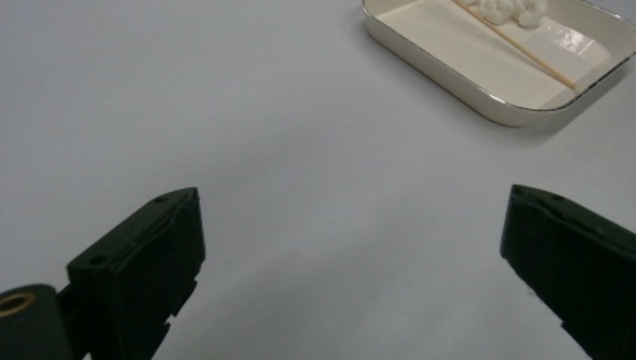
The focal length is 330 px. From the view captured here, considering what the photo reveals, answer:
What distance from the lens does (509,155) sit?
0.570ft

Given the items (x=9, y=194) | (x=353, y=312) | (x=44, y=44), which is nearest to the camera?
(x=353, y=312)

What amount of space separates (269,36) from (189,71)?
2.43 inches

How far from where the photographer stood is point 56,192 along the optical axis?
14.8cm

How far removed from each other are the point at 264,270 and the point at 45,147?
0.131 m

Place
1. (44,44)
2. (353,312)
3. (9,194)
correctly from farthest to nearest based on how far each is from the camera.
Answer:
(44,44), (9,194), (353,312)

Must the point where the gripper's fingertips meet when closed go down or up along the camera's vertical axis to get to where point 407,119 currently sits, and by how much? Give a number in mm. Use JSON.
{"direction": "up", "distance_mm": 42}

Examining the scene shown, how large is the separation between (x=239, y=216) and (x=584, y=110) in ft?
0.698

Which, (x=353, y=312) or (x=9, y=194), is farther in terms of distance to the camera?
(x=9, y=194)

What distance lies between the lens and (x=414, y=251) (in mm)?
140

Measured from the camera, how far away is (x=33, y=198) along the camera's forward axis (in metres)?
0.145

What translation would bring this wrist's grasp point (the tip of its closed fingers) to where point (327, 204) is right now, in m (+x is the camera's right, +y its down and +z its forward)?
(-0.005, 0.004, 0.038)

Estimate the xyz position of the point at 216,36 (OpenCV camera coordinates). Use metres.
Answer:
(-0.071, -0.100, 0.225)

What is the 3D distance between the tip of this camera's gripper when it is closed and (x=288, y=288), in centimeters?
4.3

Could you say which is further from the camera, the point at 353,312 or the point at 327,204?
the point at 327,204

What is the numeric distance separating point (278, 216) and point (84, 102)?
134mm

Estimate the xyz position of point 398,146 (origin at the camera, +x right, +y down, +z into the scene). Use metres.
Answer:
(0.043, -0.018, 0.174)

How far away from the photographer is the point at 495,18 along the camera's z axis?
24.0 cm

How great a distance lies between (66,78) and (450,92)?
0.757ft

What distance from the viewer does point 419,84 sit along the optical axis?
0.669ft

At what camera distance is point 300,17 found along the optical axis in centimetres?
24.5

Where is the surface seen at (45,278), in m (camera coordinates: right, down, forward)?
(-0.106, 0.038, 0.126)

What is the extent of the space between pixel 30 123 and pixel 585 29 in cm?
36.7

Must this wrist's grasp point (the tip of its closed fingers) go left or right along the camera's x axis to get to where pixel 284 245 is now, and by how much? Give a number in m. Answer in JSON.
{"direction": "left", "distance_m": 0.024}

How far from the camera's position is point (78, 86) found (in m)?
0.190

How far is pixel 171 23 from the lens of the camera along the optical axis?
23.2cm

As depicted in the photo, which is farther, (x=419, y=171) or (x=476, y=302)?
(x=419, y=171)
